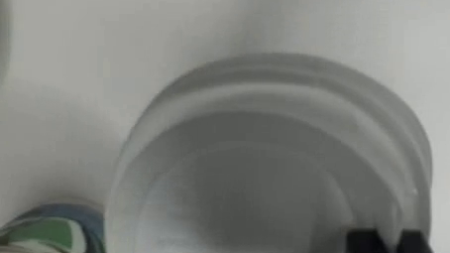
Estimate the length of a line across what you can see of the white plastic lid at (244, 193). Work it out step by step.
Actual span ~ 8.0 cm
Endpoints: (106, 237), (426, 137)
Apparent span = sqrt((426 - 106)**2 + (237 - 137)**2) = 335 px
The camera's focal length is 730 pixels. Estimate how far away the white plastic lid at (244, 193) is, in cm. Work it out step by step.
Distance from the camera = focal length * actual span / apparent span = 730 * 8.0 / 335 = 17.4 cm
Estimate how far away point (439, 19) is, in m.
0.269
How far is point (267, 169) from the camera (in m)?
0.163
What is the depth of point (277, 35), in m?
0.276
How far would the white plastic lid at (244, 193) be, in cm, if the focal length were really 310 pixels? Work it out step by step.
Distance from the camera = focal length * actual span / apparent span = 310 * 8.0 / 335 = 7.4 cm
